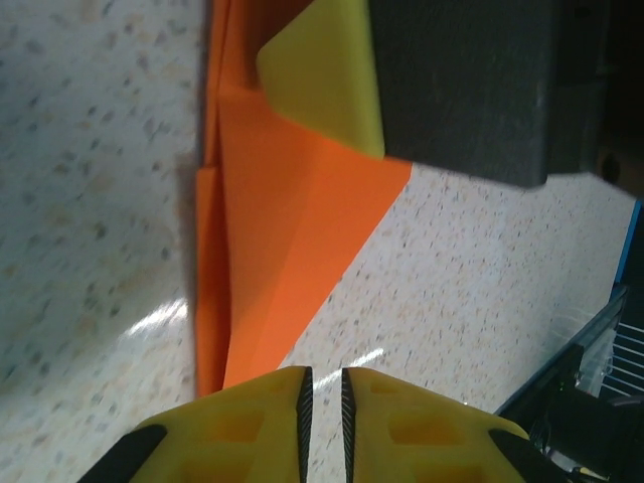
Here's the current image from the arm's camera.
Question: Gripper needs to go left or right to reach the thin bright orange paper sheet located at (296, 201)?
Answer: Left.

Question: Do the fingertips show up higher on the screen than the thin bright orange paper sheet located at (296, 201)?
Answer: No.

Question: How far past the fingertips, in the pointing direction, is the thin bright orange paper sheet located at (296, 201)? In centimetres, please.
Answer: 5.3 cm.

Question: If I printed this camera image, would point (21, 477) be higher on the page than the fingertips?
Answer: No.

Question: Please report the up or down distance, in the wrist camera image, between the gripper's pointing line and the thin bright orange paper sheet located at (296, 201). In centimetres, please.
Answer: 2.6 cm up.

